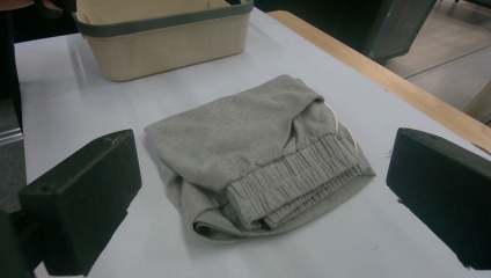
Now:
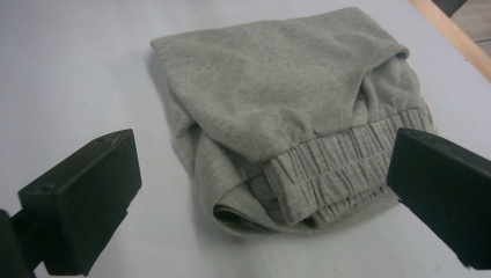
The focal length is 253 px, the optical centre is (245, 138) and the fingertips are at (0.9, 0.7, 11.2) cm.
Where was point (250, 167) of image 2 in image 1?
[220, 198]
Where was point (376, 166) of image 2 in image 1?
[306, 178]
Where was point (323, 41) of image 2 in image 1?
[263, 102]
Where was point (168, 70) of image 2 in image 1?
[157, 144]
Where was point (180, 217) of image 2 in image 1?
[174, 240]
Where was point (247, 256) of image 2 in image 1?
[226, 259]
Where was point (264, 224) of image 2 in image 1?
[230, 231]
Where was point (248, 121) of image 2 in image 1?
[211, 165]
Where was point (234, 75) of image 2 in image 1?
[201, 139]
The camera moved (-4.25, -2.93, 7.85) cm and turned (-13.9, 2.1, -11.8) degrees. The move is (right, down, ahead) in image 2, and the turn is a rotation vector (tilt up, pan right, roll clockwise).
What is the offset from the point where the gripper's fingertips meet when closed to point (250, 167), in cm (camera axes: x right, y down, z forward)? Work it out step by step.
In image 1: (220, 198)
Lens distortion: small
Corrected for the turn = (220, 198) rotated by (13.9, -2.1, 11.8) degrees = (206, 129)
Parallax in x = 206 − 250 = -44 px
Pixels from centre = 206 − 245 = -39 px
Depth = (focal length × move right − pixels from centre × move ahead) / parallax = (253 × (-4.25) − (-39) × 7.85) / (-44) = (-1075.25 − (-306.15)) / (-44) = -769.1 / (-44) = 17.5 cm
Right of the camera = (x − centre x) × depth / focal length = (250 − 245) × 17.5 / 253 = 0.3 cm
Down from the camera = (y − centre y) × depth / focal length = (167 − 138) × 17.5 / 253 = 2.0 cm
From the fingertips = (right, down, depth) − fingertips = (0.3, 2.0, 17.5) − (0.9, 0.7, 11.2) = (-0.6, 1.3, 6.3) cm
Between the fingers? no
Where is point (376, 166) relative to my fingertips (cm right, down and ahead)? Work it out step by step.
In image 1: (306, 178)
Lens distortion: small
Corrected for the turn = (306, 178) rotated by (13.9, -2.1, 11.8) degrees = (293, 127)
Parallax in x = 293 − 376 = -83 px
Pixels from centre = 293 − 245 = 48 px
Depth = (focal length × move right − pixels from centre × move ahead) / parallax = (253 × (-4.25) − 48 × 7.85) / (-83) = (-1075.25 − 376.8) / (-83) = -1452.05 / (-83) = 17.5 cm
Right of the camera = (x − centre x) × depth / focal length = (376 − 245) × 17.5 / 253 = 9.1 cm
Down from the camera = (y − centre y) × depth / focal length = (166 − 138) × 17.5 / 253 = 1.9 cm
From the fingertips = (right, down, depth) − fingertips = (9.1, 1.9, 17.5) − (0.9, 0.7, 11.2) = (8.2, 1.2, 6.3) cm
Between the fingers? no
